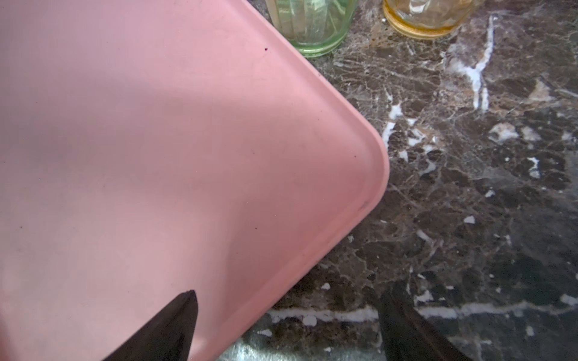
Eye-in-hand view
In which direction and by how much should the end effector translate sideways to align with the tray seen at (187, 156)?
left 7.1 centimetres
